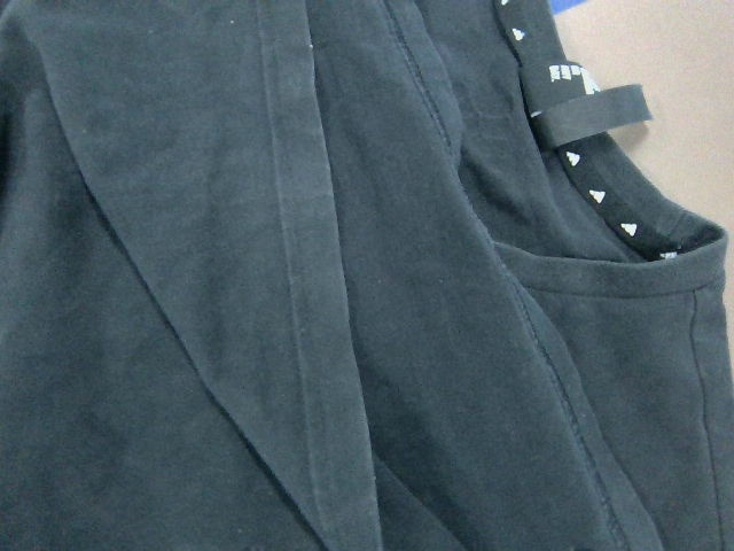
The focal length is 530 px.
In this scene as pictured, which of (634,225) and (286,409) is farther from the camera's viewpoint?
(634,225)

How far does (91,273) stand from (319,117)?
111mm

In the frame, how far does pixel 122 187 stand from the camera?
0.21m

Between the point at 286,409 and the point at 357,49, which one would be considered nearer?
the point at 286,409

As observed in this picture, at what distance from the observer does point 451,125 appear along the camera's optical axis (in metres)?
0.22

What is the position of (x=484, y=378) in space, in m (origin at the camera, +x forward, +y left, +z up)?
(0.199, -0.044, -0.039)

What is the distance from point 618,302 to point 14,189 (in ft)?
0.81

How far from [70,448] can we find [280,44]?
0.18 meters

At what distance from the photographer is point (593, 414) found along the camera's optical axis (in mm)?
208

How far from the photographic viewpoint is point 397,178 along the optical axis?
8.56 inches

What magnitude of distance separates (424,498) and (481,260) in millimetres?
91

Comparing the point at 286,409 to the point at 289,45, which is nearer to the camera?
the point at 286,409

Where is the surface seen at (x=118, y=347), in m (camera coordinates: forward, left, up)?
(0.201, 0.095, -0.028)

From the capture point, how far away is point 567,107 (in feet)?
0.71

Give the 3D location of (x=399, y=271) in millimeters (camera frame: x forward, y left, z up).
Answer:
(211, -12, 1)

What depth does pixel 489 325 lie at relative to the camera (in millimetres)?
201

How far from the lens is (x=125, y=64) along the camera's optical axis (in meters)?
0.22

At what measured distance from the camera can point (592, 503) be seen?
7.73 inches

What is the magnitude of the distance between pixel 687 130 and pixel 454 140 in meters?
0.11

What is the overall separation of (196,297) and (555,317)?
0.469ft

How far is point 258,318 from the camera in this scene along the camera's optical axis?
0.20 metres
